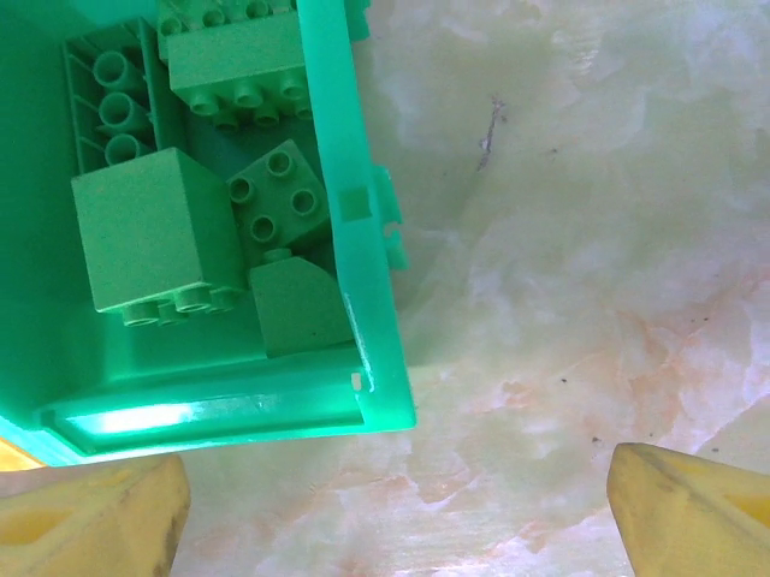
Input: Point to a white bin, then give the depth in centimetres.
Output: I can't see the white bin here.
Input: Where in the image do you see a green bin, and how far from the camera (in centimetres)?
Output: (361, 241), 9.7 cm
